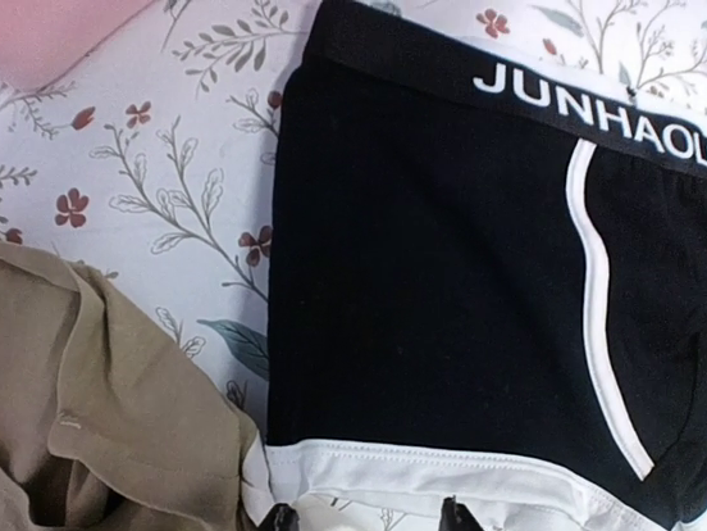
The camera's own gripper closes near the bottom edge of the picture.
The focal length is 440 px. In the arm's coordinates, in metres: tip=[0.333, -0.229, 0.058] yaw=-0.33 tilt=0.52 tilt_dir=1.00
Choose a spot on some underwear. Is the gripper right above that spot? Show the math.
Underwear: at (524, 326)
Where the gripper would land: (350, 458)
Offset right in the picture ~ 0.064 m
Offset up in the picture ~ 0.046 m
Picture right, in the arm's axes = (cos(yaw), sin(yaw)) = (cos(-0.33), sin(-0.33)) = (0.946, -0.324)
Picture up, in the arm's axes = (-sin(yaw), cos(yaw)) = (0.324, 0.946)
Move = offset right * picture right + offset up * picture up = 0.064 * (0.946, -0.324) + 0.046 * (0.324, 0.946) = (0.075, 0.023) m
Target = tip + move = (0.333, -0.229) + (0.075, 0.023) = (0.408, -0.206) m
Length of the move = sqrt(0.075**2 + 0.023**2) = 0.078 m
Lined up (within 0.02 m)? 0.078 >= 0.02, so no
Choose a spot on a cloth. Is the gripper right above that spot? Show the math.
Cloth: at (30, 41)
Where the gripper would land: (350, 458)
Offset right in the picture ~ -0.154 m
Offset up in the picture ~ 0.178 m
Picture right, in the arm's axes = (cos(yaw), sin(yaw)) = (cos(-0.33), sin(-0.33)) = (0.946, -0.324)
Picture up, in the arm's axes = (-sin(yaw), cos(yaw)) = (0.324, 0.946)
Move = offset right * picture right + offset up * picture up = -0.154 * (0.946, -0.324) + 0.178 * (0.324, 0.946) = (-0.088, 0.218) m
Target = tip + move = (0.333, -0.229) + (-0.088, 0.218) = (0.245, -0.011) m
Length of the move = sqrt((-0.088)**2 + 0.218**2) = 0.235 m
Lined up (within 0.02 m)? 0.235 >= 0.02, so no
